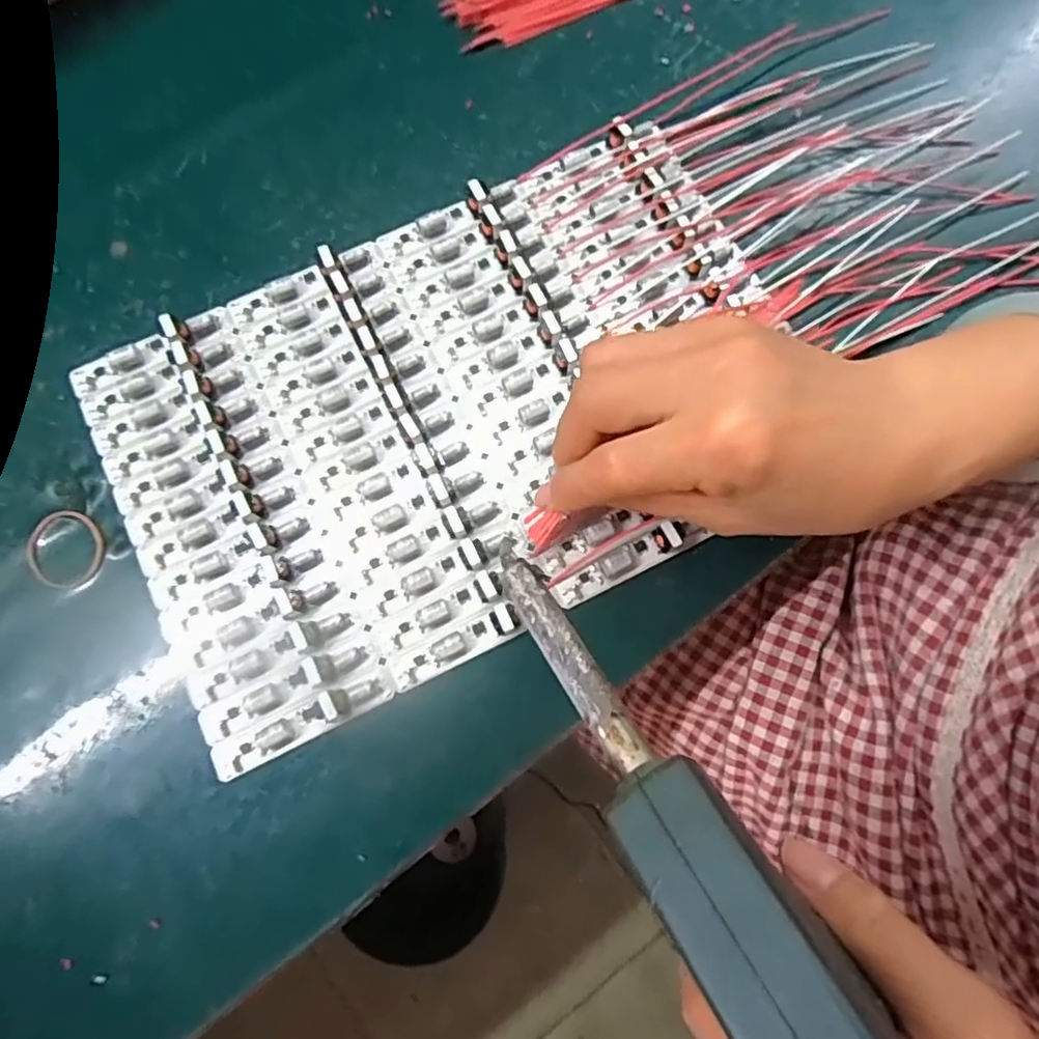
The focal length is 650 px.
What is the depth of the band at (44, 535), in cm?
27.4
